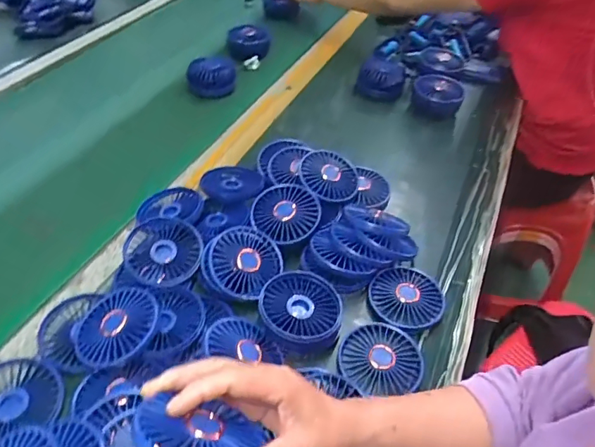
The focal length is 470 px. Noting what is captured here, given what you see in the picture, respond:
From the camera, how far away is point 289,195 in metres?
0.60

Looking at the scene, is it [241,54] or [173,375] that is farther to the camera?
[241,54]

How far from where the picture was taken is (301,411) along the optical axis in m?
0.33

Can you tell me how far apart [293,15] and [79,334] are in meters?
0.85

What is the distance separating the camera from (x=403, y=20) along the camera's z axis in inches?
38.56

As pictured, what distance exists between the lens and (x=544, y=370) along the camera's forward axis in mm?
399

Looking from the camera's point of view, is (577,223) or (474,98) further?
(577,223)

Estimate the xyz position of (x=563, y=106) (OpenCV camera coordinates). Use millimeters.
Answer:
(492, -215, 872)

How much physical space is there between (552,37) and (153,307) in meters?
0.83

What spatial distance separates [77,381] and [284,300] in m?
0.22

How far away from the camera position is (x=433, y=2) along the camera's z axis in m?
0.84

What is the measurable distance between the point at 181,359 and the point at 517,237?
3.018 ft

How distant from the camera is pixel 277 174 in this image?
2.110 ft

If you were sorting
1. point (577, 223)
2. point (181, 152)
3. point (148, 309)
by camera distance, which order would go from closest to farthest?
1. point (148, 309)
2. point (577, 223)
3. point (181, 152)

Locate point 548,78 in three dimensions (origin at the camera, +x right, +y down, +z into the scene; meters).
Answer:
(0.489, -0.282, 0.921)

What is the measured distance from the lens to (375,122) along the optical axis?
2.744 ft

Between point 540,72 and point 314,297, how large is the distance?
0.71 meters

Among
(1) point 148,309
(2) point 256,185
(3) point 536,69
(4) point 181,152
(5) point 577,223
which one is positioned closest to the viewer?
(1) point 148,309

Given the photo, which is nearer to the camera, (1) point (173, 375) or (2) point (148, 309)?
(1) point (173, 375)

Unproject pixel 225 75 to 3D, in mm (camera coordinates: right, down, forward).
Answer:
(-123, -254, 810)

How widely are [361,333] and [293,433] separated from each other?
204mm

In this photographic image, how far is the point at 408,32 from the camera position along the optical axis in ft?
3.27

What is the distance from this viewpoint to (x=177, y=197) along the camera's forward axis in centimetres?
61.6
